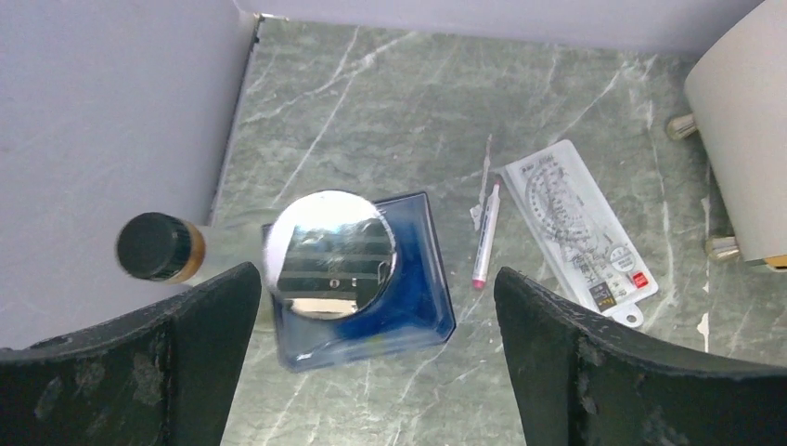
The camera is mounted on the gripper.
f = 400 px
Operator: Should a planner that only sees the right half of the picture be able to grasp the black cap @ (153, 246)?
A) yes
B) no
Robot: B)
Operator: Is the claim 'the white card @ (575, 232) is nearer the camera than the black cap @ (153, 246)' true?
A) yes
B) no
Robot: B)
Operator: Is the list [the white card @ (575, 232), the black cap @ (153, 246)] already sorted by image x from smallest to largest, with x growing rightward?
A) no
B) yes
Robot: A)
